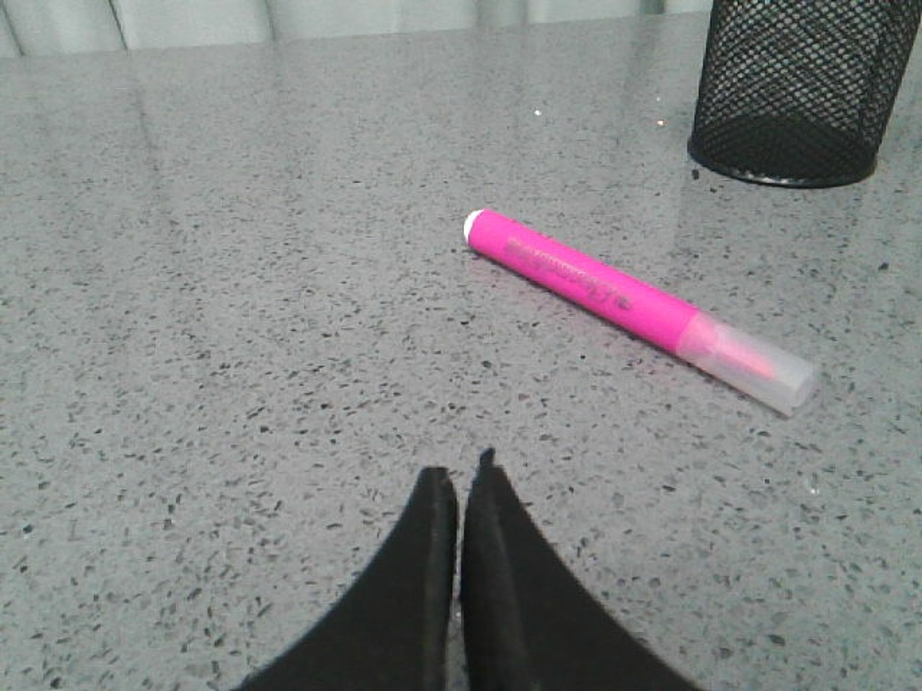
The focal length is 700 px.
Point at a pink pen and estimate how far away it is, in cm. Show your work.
Location: (633, 305)
Endpoints: (464, 222), (808, 394)
Apparent size = √((808 − 464)² + (394 − 222)²) = 385 px
True size ≈ 12.5 cm
Depth = focal length × true size ÷ apparent size = 700 × 12.5 ÷ 385 = 22.7 cm
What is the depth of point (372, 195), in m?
0.304
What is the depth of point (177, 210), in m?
0.301
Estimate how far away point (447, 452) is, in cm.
17.9
